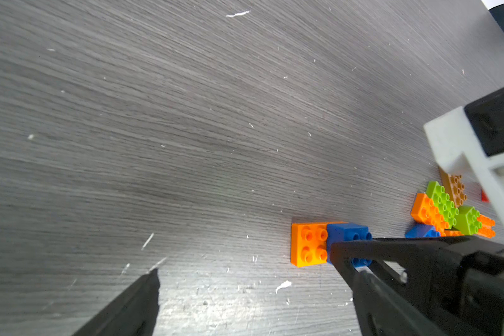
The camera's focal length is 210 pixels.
What's the along-axis gap between the gripper tips and the orange brick seen at (308,244) in millimetres? approx. 70 mm
Left or right: where is the orange brick seen at (308,244) relative to the jaws? right
